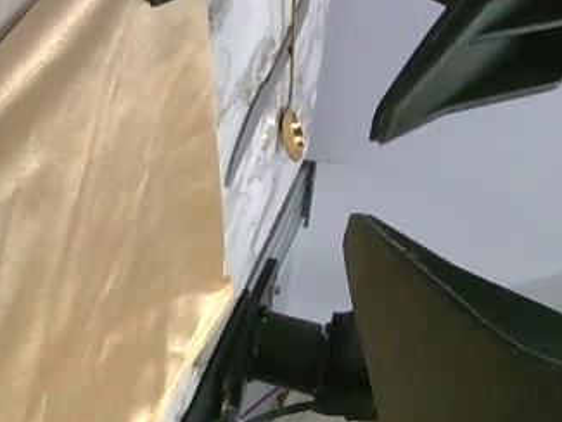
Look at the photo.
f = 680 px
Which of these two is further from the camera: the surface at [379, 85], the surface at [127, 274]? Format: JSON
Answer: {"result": "surface at [379, 85]"}
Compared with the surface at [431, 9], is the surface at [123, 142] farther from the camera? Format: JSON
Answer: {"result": false}
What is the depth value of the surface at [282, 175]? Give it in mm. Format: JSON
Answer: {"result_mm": 653}
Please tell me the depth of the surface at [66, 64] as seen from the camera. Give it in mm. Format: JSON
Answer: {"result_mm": 165}
